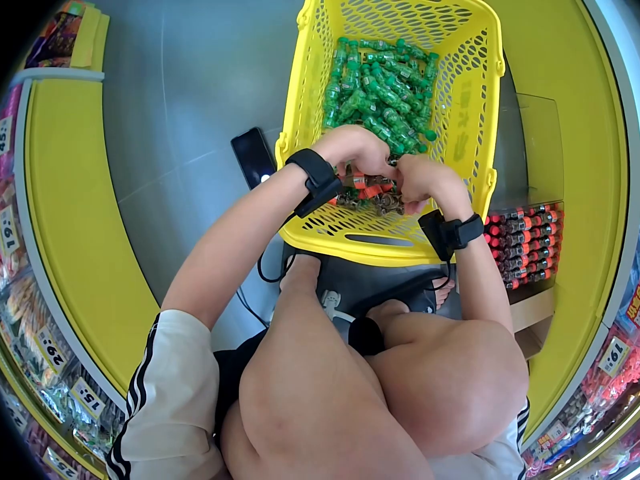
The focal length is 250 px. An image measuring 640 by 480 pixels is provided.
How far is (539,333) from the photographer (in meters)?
0.471

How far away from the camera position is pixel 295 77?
0.272 m

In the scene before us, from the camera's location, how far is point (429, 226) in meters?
0.317

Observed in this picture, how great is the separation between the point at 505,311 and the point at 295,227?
0.325 meters

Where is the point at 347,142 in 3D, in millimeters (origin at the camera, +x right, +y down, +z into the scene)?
(28, -106, 252)

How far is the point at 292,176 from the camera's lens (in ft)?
0.788

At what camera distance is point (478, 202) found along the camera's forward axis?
12.15 inches

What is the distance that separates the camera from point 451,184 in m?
0.255

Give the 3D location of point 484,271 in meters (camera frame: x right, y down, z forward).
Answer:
(0.197, 0.037, 0.247)

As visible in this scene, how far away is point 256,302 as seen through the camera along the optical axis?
2.211 feet

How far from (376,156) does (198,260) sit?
9.11 inches

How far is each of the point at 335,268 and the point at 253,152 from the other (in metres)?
0.344

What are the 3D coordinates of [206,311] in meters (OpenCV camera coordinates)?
(-0.116, 0.070, 0.221)

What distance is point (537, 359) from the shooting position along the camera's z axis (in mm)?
475

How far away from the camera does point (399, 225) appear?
0.428 meters
